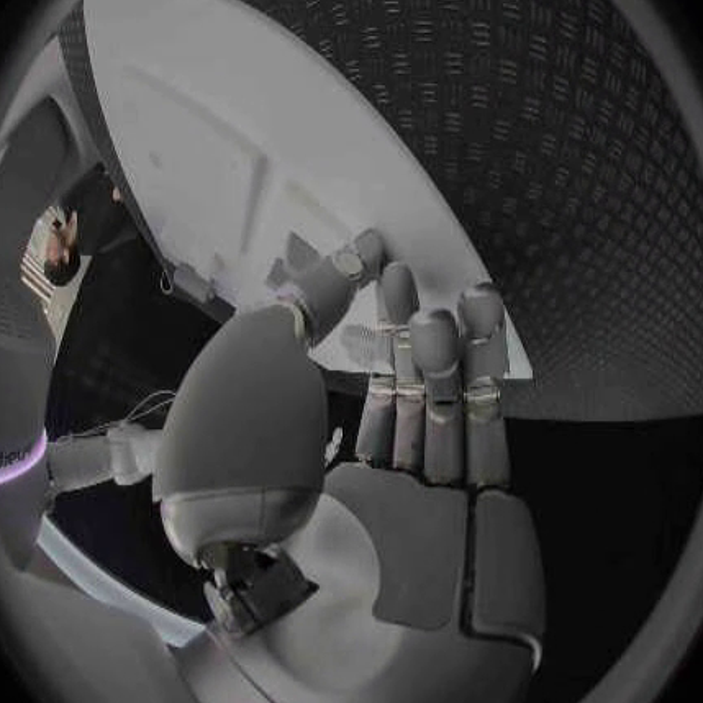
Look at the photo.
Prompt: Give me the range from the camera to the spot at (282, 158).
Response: Looks like 89mm.

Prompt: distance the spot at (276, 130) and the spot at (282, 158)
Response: About 13mm.

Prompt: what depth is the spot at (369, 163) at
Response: The spot at (369, 163) sits about 80mm away.

